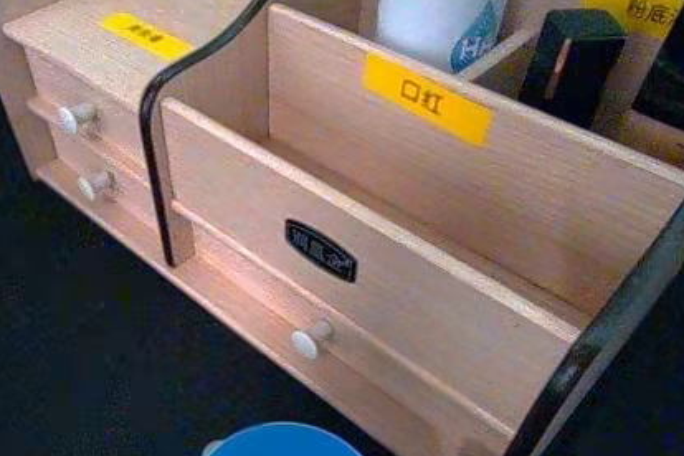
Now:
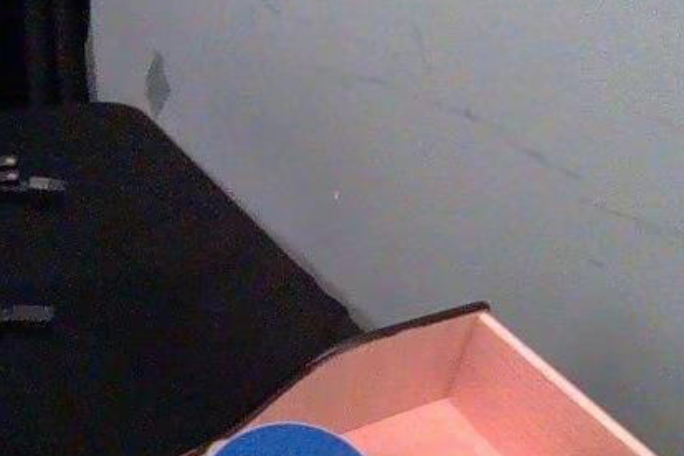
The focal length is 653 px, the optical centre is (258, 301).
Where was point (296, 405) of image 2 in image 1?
out of view
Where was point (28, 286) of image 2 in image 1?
out of view
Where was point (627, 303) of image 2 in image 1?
out of view
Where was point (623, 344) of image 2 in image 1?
out of view
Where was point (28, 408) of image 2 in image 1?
out of view
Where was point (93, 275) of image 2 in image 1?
out of view
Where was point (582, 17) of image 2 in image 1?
out of view
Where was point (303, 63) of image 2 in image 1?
out of view
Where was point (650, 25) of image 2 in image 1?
out of view
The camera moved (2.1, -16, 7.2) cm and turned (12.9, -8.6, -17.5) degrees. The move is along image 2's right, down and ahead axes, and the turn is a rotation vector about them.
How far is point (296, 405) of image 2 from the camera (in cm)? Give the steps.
Same point in image 1: out of view, so can't triangulate
Estimated depth ≈ 26.8 cm
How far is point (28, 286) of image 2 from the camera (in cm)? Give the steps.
Same point in image 1: out of view, so can't triangulate
Estimated depth ≈ 49.5 cm
